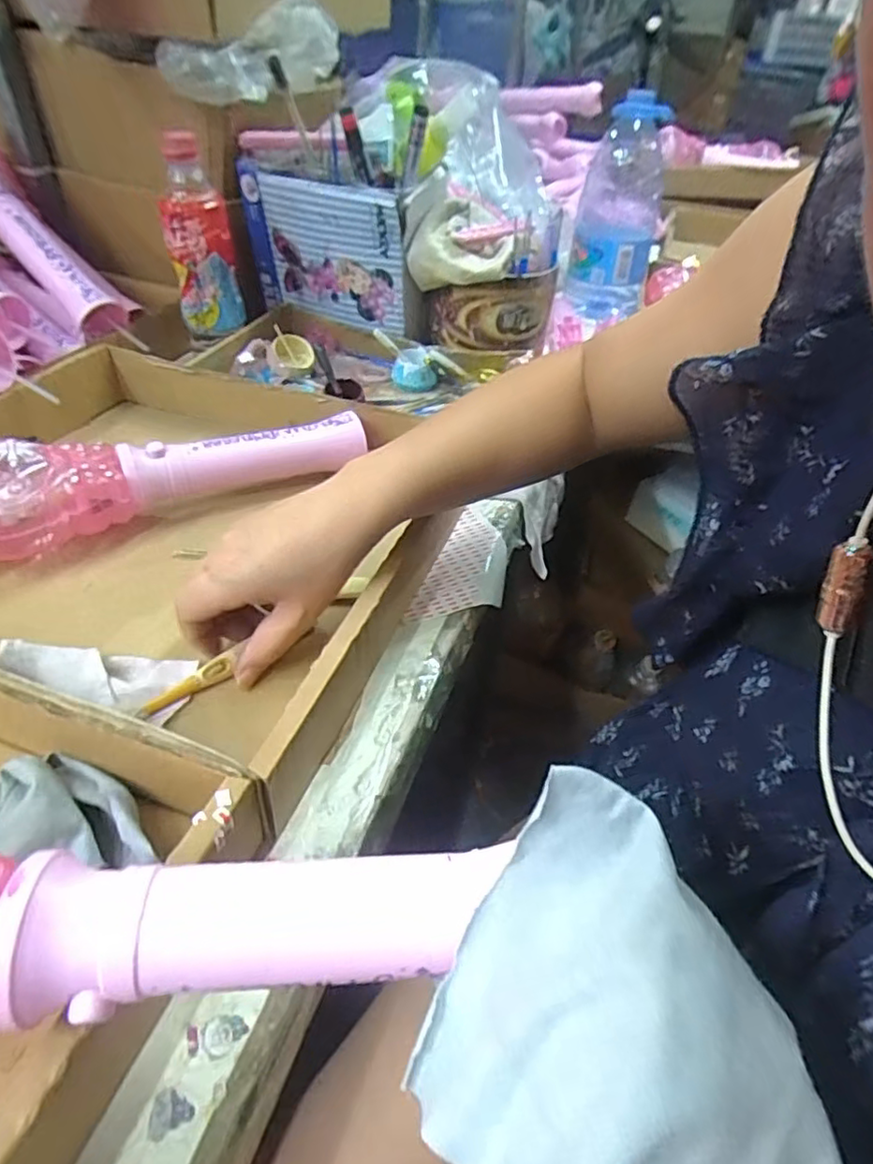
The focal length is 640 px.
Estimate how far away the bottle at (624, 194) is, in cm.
82.3
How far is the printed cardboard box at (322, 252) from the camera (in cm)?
64.8
